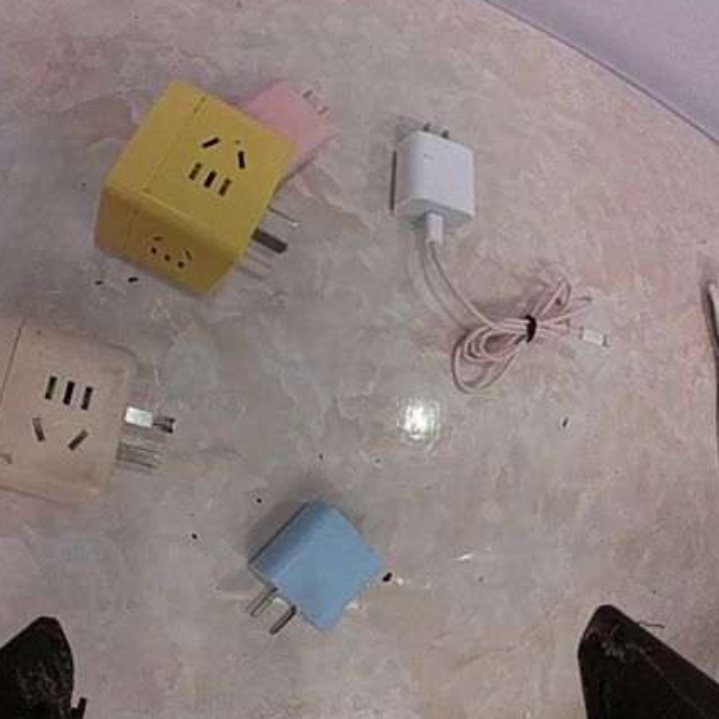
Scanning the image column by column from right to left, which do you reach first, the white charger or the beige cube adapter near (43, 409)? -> the white charger
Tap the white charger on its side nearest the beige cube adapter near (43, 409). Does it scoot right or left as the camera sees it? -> right
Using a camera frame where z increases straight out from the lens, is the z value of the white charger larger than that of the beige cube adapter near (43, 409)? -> yes
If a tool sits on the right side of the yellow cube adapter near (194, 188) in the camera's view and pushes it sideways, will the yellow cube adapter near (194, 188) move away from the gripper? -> yes
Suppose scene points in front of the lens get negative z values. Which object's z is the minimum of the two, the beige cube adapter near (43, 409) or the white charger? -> the white charger
